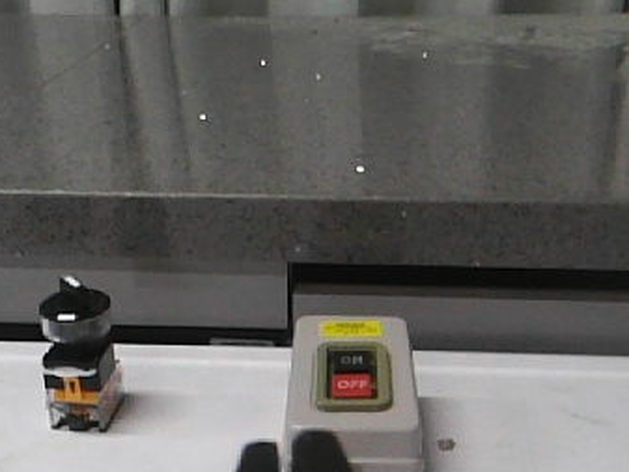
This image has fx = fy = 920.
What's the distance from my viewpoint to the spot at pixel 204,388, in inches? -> The spot at pixel 204,388 sits 19.7 inches from the camera.
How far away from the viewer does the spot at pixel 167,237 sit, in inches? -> In this image, the depth of the spot at pixel 167,237 is roughly 20.2 inches.
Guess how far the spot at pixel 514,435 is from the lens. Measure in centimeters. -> The spot at pixel 514,435 has a depth from the camera of 46.3 centimeters.
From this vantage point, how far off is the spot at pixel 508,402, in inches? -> From the viewpoint of this photo, the spot at pixel 508,402 is 19.3 inches away.
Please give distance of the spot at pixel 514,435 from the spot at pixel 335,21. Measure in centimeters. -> The distance separating the spot at pixel 514,435 and the spot at pixel 335,21 is roughly 67.2 centimeters.
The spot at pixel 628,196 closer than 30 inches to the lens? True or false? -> true
